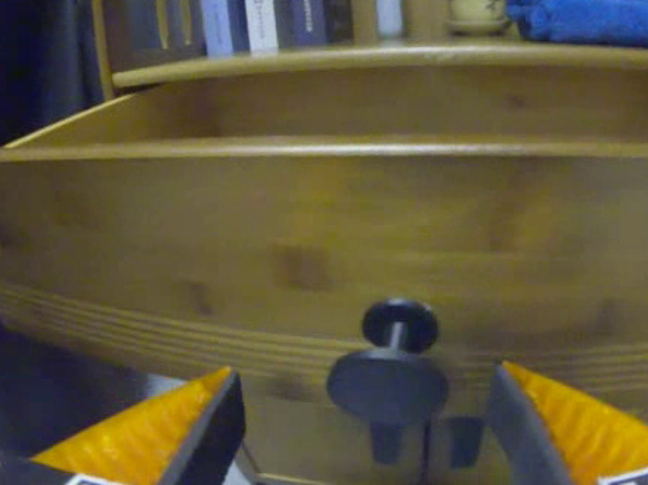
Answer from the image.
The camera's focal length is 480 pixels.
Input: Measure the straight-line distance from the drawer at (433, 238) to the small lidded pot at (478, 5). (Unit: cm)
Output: 48.3 centimeters
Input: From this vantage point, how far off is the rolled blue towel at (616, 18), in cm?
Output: 29.4 centimeters
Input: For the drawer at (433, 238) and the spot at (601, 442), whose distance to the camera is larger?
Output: the drawer at (433, 238)
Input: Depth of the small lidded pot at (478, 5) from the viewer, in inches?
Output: 18.7 inches
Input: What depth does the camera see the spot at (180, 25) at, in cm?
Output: 46.5 centimeters
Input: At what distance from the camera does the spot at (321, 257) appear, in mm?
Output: 152 millimeters
